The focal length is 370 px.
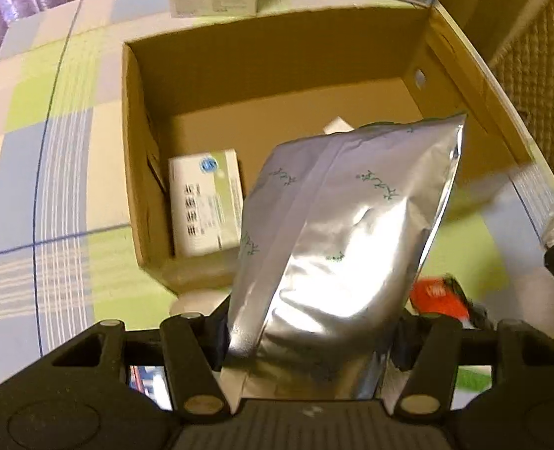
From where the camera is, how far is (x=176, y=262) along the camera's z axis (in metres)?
0.23

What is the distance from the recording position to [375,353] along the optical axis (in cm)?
10.2

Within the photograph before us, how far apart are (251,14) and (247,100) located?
0.18 metres

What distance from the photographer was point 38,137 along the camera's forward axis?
40.0cm

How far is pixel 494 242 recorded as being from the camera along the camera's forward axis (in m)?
0.37

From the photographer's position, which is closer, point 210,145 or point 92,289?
point 92,289

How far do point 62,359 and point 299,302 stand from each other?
6.8cm

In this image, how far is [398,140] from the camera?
118mm

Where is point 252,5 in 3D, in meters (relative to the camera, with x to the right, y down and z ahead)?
(-0.043, -0.319, 0.474)

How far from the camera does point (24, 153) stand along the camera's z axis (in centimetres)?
39.0

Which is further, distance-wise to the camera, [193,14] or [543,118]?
[543,118]

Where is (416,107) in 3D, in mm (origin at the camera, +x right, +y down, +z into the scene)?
(179, -152, 439)

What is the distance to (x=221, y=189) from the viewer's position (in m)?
0.36

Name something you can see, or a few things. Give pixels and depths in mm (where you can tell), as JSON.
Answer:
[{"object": "open cardboard box", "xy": [156, 212]}, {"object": "red packet", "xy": [438, 293], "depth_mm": 322}, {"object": "silver foil pouch", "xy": [339, 231], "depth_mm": 112}]

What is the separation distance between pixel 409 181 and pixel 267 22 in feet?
0.92

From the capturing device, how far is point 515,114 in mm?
452

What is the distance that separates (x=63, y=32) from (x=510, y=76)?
1066 mm

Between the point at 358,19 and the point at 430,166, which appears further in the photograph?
the point at 358,19
